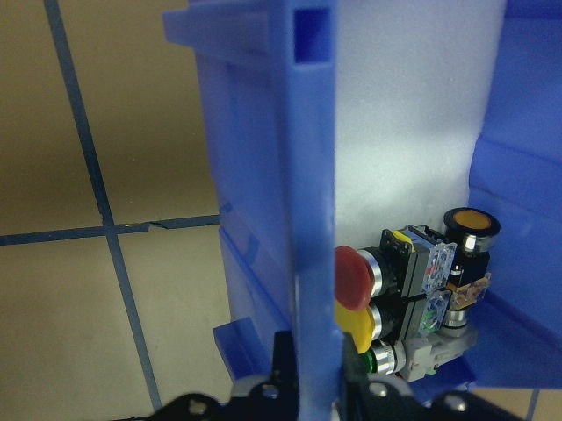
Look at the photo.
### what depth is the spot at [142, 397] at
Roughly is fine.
46 centimeters.

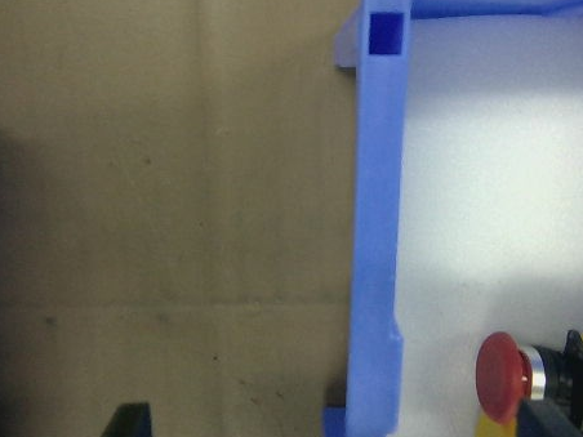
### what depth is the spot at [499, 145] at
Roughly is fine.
26 centimeters.

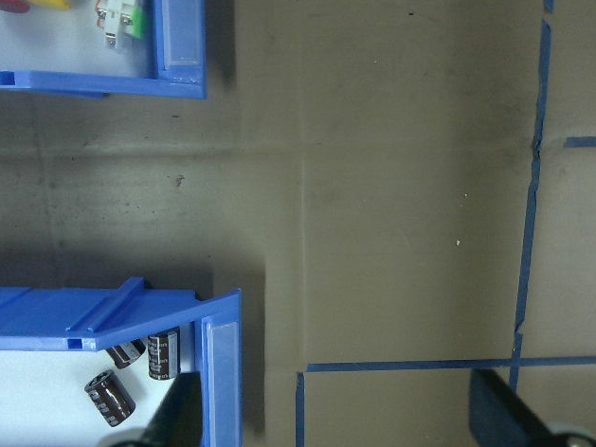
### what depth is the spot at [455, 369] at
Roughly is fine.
47 centimeters.

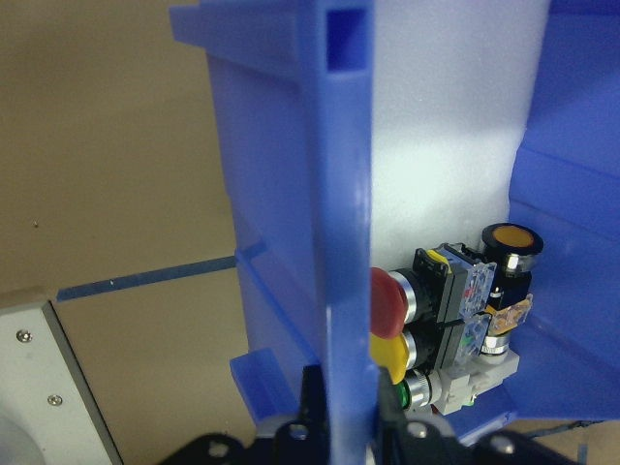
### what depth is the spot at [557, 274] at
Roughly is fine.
27 centimeters.

